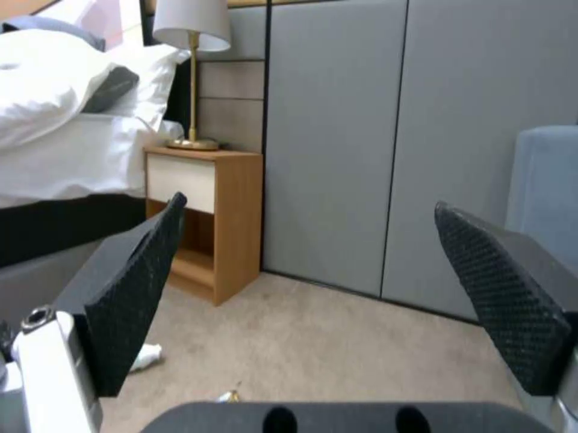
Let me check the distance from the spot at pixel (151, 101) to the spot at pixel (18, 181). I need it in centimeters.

54.9 cm

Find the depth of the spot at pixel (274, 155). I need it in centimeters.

130.9 cm

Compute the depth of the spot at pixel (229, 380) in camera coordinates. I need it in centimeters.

77.1 cm

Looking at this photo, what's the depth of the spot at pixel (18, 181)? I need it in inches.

31.4 in

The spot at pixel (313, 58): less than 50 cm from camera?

no

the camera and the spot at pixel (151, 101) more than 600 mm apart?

yes

